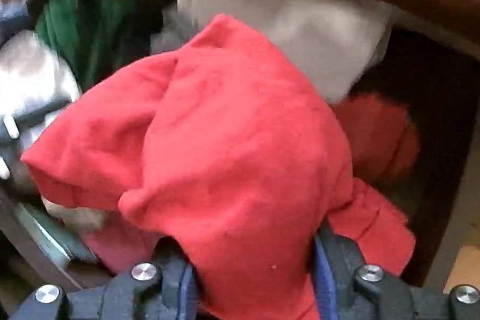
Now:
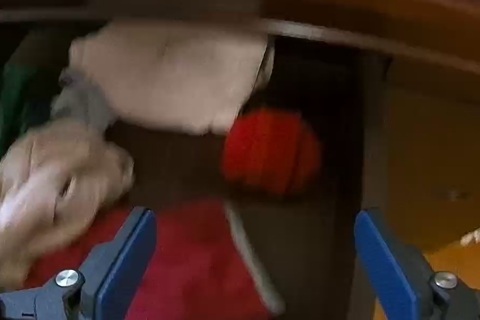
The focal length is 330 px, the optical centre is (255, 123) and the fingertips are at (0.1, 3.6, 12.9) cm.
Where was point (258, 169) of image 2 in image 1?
[356, 155]
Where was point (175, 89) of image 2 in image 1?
[288, 54]
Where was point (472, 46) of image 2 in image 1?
out of view
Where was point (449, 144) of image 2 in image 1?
out of view
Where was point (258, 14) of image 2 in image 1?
[386, 1]
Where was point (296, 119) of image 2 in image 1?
[402, 114]
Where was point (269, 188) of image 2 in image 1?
[362, 174]
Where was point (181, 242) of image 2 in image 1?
[279, 221]
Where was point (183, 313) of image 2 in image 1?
[268, 292]
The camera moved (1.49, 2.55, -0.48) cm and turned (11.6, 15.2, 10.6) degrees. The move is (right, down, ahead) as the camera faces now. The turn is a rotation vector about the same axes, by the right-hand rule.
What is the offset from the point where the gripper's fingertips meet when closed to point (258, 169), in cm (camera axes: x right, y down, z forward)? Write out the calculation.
In image 1: (356, 155)
Lens distortion: small
With the camera's turn undone = (356, 155) rotated by (-11.6, -15.2, -10.6) degrees = (278, 210)
Disparity in y = 210 - 169 = 41 px
Pixels from centre = 210 - 123 = 87 px
Depth = (focal length * move down - pixels from centre * move ahead) / disparity = (330 * 2.55 - 87 * (-0.48)) / 41 = (841.5 - (-41.76)) / 41 = 883.26 / 41 = 21.5 cm
Right of the camera = (x - centre x) * depth / focal length = (258 - 255) * 21.5 / 330 = 0.2 cm
Down from the camera = (y - centre y) * depth / focal length = (169 - 123) * 21.5 / 330 = 3.0 cm
Offset = (right, down, depth) - fingertips = (0.2, 3.0, 21.5) - (0.1, 3.6, 12.9) = (0.1, -0.6, 8.6) cm
Between the fingers? no
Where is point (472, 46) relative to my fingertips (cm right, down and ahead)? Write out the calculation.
In image 1: out of view, so can't triangulate
Estimated depth: about 15.4 cm
Right of the camera: about 12.3 cm
Down from the camera: about -4.4 cm
Offset = (right, down, depth) - fingertips = (12.3, -4.4, 15.4) - (0.1, 3.6, 12.9) = (12.2, -8.0, 2.5) cm
Between the fingers? no
